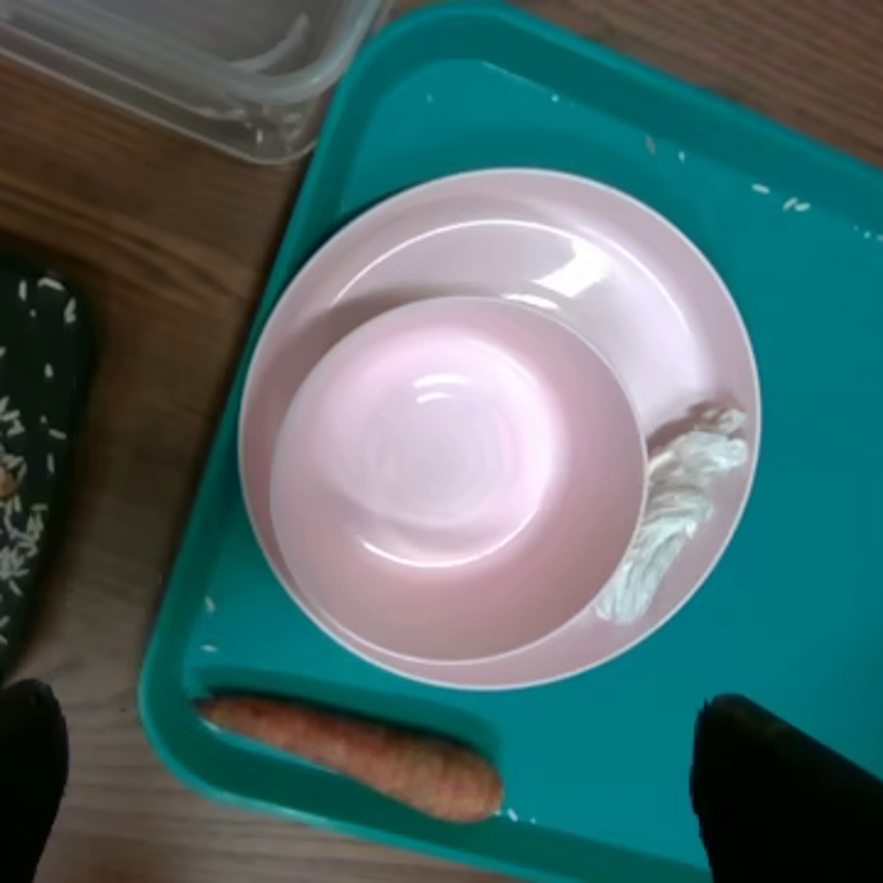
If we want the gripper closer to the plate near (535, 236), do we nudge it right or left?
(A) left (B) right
(B)

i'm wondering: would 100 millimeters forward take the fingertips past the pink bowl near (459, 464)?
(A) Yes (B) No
(B)

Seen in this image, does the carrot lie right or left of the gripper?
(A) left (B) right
(B)

